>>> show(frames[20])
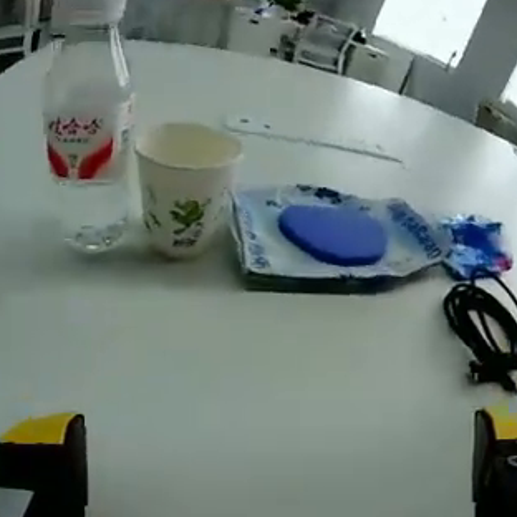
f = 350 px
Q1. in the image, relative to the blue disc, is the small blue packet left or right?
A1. Right.

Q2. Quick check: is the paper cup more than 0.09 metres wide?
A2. No.

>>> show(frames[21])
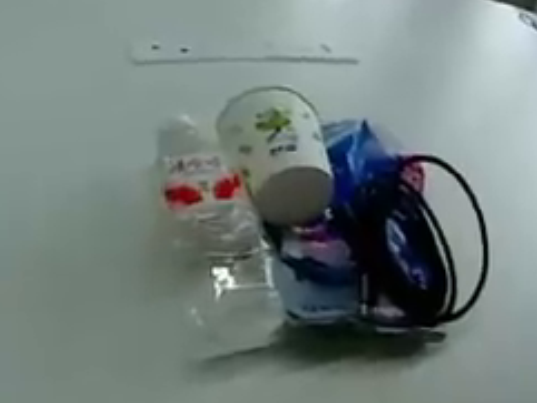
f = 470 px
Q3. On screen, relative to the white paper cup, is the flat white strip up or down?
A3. Up.

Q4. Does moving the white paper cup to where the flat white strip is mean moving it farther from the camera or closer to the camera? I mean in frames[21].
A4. Farther.

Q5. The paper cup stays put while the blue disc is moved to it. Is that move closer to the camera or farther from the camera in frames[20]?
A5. Closer.

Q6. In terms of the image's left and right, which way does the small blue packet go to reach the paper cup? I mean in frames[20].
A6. Left.

